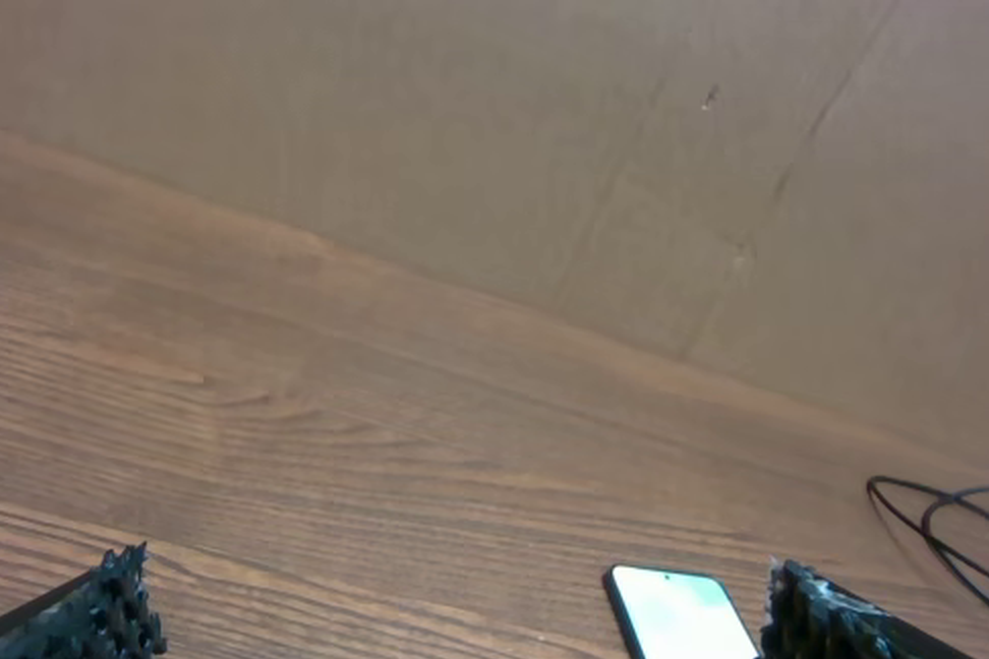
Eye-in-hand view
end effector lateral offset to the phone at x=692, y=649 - Right: 0.114 meters.
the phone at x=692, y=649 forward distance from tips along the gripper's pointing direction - 0.162 meters.
